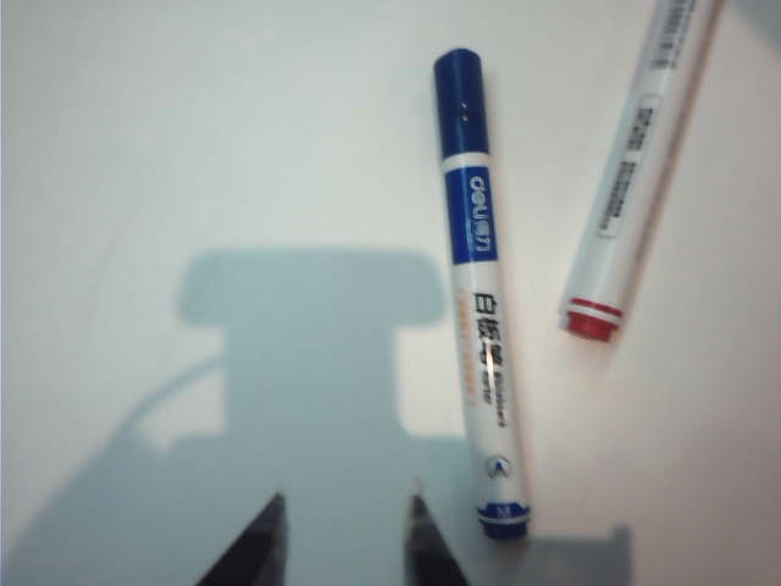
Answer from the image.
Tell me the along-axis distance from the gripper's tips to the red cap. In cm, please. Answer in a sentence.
Moving straight along its axis, the tool tip reaches the level of the red cap after 7.4 centimeters.
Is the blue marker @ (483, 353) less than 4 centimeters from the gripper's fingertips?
No
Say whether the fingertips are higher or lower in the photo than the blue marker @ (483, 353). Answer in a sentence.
The fingertips are lower in the photo.
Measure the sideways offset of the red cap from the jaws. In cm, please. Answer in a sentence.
Measured sideways from the fingers, the position of the red cap is 6.4 centimeters right.
